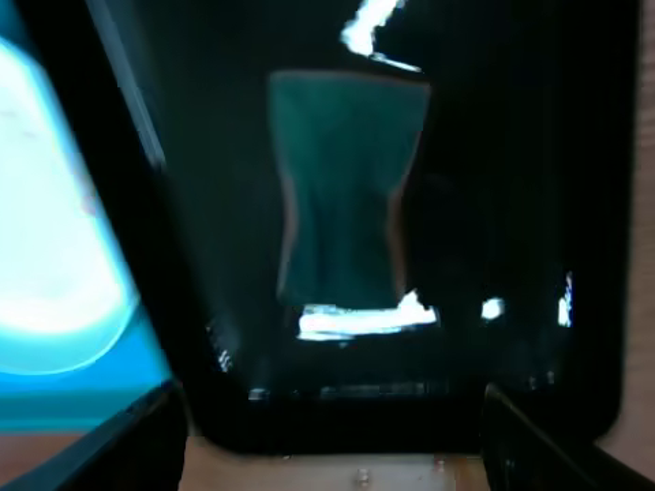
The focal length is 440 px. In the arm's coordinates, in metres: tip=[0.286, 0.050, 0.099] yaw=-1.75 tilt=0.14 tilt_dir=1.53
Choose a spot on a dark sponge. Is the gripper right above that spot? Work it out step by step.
Dark sponge: at (343, 205)
Where the gripper would land: (365, 222)
Offset right in the image ≈ -0.009 m
Offset up in the image ≈ 0.007 m
Image right, in the arm's axes = (cos(yaw), sin(yaw)) = (cos(-1.75), sin(-1.75)) = (-0.178, -0.984)
Image up, in the arm's axes = (-sin(yaw), cos(yaw)) = (0.984, -0.178)
Move = offset right × image right + offset up × image up = -0.009 × (-0.178, -0.984) + 0.007 × (0.984, -0.178) = (0.008, 0.008) m
Target = tip + move = (0.286, 0.050) + (0.008, 0.008) = (0.294, 0.058) m
Distance to move = √(0.008² + 0.008²) = 0.011 m
Lined up (within 0.02 m)? 0.011 < 0.02, so yes
